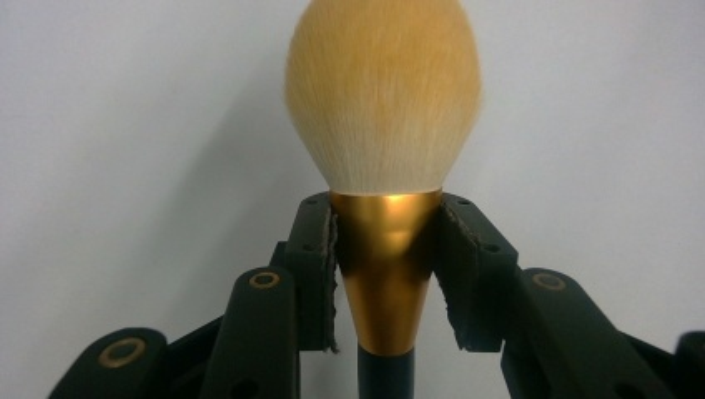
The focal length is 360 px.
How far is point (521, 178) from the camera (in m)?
0.160
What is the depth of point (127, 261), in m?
0.147
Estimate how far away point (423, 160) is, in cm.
7.6
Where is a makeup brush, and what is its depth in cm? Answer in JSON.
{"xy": [383, 87], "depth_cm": 6.7}
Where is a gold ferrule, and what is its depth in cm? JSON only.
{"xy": [384, 221], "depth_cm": 8.0}
